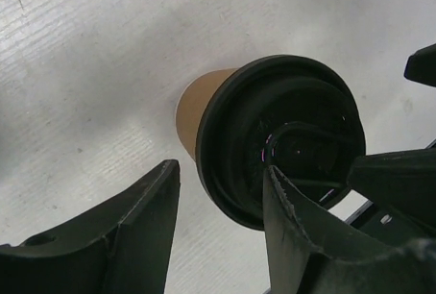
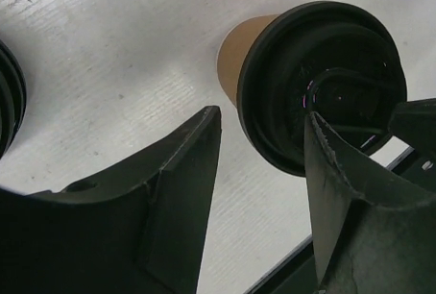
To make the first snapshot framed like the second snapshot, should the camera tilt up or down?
down
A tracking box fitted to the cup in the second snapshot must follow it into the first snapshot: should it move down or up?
down
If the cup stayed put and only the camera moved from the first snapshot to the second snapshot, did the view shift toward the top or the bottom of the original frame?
the bottom
